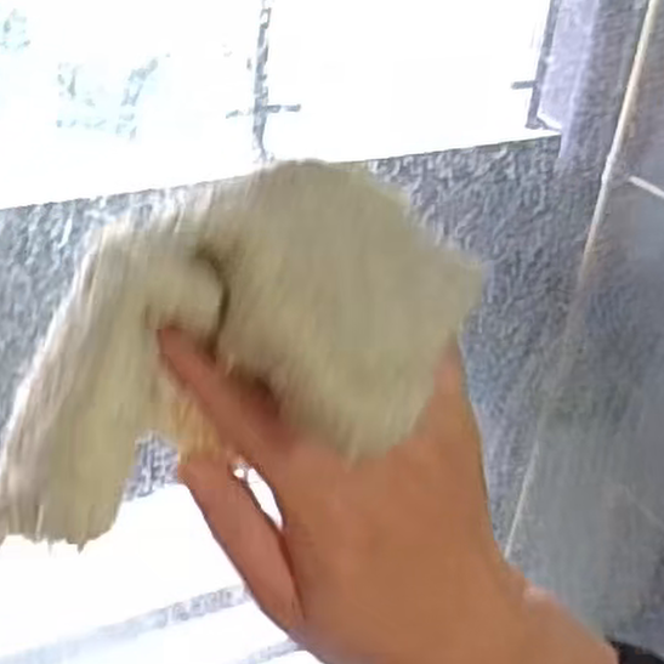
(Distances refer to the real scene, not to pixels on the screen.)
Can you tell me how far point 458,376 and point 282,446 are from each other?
0.236ft

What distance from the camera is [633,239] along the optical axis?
373 millimetres

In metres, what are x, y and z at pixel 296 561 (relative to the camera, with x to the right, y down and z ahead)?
(-0.010, 0.067, 0.276)

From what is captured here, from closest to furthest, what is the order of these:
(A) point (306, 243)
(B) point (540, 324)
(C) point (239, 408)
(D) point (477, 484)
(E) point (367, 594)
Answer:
(A) point (306, 243), (C) point (239, 408), (E) point (367, 594), (D) point (477, 484), (B) point (540, 324)

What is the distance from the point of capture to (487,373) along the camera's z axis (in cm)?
37.5

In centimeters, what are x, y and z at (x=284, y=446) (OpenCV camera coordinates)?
(-1.3, 3.1, 25.5)

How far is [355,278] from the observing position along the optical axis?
22.9 cm

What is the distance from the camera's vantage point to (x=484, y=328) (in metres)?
0.360

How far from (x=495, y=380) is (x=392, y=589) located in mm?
122

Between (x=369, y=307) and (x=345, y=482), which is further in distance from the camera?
(x=345, y=482)

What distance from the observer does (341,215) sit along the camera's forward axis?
0.765 feet

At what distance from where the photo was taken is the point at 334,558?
0.274m

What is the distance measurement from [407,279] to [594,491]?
10.11 inches

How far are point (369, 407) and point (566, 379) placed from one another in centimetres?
19.5

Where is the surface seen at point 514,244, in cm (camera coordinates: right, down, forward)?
(6.7, -3.2, 34.2)

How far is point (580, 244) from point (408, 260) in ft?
0.429

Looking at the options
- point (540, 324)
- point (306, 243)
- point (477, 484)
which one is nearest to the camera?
point (306, 243)

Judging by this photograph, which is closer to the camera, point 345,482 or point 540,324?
point 345,482

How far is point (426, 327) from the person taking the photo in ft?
0.815

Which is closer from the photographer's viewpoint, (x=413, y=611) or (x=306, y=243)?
(x=306, y=243)

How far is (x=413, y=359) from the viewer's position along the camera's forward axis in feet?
0.788

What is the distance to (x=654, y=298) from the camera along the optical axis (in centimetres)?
39.9
